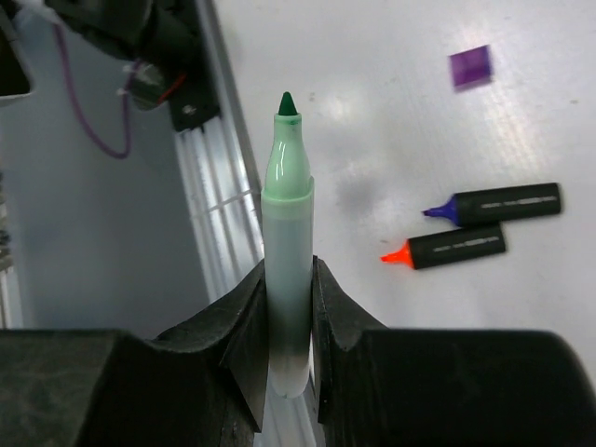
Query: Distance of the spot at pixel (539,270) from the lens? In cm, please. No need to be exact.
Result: approximately 28 centimeters
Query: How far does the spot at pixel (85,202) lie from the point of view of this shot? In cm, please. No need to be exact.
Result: approximately 54 centimeters
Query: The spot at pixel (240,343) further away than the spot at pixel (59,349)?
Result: yep
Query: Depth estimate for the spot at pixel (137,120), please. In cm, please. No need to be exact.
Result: approximately 49 centimeters
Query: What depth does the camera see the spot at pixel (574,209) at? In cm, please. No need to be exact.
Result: approximately 27 centimeters
